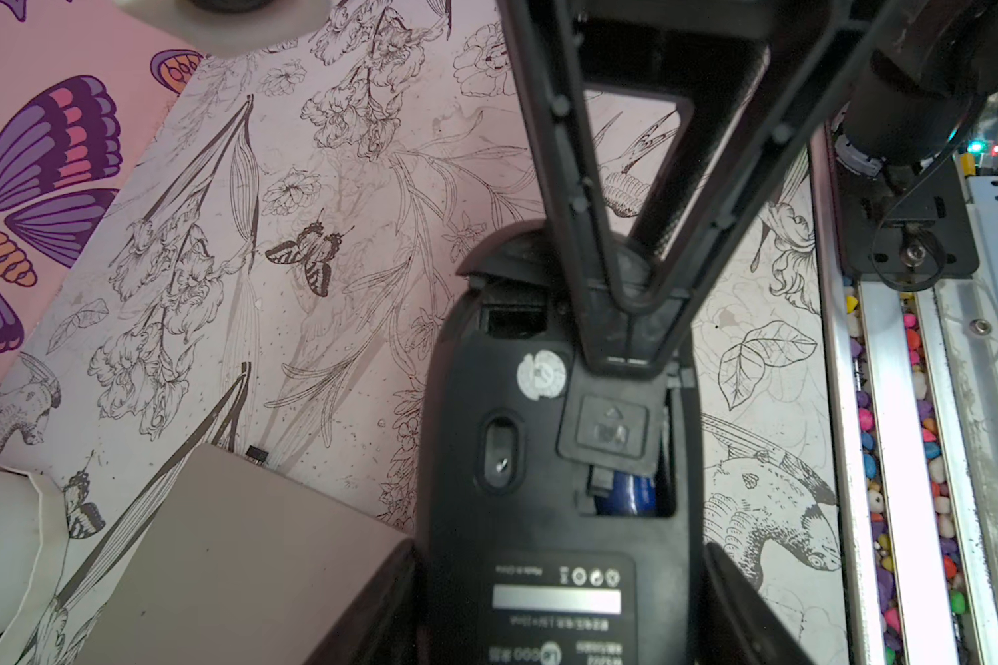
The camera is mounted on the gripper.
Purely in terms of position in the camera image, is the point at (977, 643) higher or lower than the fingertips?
lower
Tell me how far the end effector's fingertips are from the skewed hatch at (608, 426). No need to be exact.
approximately 3 cm
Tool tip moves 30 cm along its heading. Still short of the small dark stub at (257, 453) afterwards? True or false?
false
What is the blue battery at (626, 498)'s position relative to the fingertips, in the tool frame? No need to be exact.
1 cm to the right / 2 cm up / 0 cm back
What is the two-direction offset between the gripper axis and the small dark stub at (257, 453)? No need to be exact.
22 cm to the left / 14 cm down
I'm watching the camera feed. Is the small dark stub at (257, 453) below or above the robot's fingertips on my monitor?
above
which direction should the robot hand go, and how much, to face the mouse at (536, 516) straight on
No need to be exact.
0 cm to the left / 2 cm up
